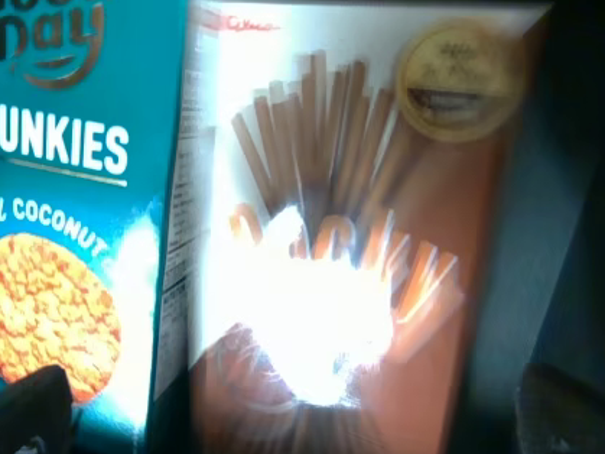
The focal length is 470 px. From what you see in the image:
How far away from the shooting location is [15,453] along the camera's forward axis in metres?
0.08

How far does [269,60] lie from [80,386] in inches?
4.46

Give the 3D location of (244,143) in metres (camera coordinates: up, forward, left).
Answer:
(0.023, 0.131, 0.016)

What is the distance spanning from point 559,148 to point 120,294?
0.438ft

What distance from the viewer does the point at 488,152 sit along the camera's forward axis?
0.388 feet

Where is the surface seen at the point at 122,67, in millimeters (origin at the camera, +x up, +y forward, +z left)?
(40, 117, 46)

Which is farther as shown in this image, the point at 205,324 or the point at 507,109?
the point at 205,324

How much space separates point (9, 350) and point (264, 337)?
0.269ft

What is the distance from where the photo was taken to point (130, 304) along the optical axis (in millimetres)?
132

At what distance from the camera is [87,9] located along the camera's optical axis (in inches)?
4.52

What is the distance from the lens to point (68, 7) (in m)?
0.12

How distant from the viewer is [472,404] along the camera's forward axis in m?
0.16

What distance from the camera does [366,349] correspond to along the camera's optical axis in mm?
137

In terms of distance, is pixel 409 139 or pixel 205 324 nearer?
pixel 409 139

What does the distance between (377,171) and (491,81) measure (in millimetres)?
35

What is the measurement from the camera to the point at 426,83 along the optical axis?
0.386 feet

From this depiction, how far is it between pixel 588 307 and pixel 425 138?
0.07m

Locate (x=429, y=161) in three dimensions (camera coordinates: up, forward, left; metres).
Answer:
(0.017, 0.121, -0.033)

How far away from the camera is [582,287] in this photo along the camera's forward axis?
0.441 feet

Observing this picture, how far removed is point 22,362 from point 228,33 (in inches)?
4.69
